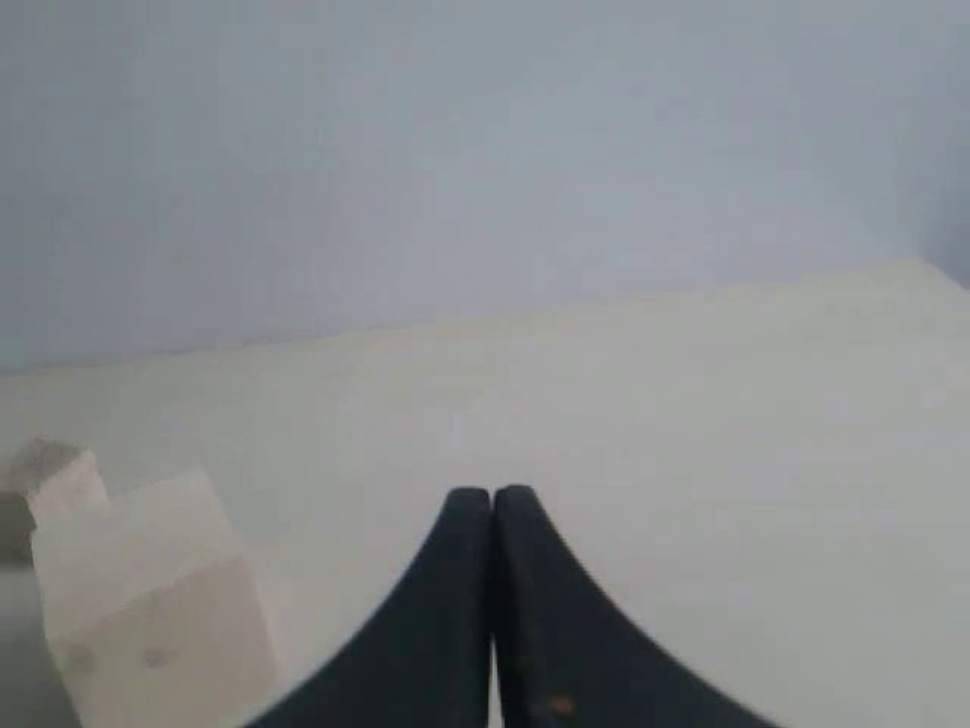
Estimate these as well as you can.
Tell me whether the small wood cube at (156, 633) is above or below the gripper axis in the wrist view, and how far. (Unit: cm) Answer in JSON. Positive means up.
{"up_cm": -15.3}

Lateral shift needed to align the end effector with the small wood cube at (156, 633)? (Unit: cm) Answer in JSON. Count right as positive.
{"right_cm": -13.6}

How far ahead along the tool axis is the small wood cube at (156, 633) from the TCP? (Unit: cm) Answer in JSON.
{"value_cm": 15.3}

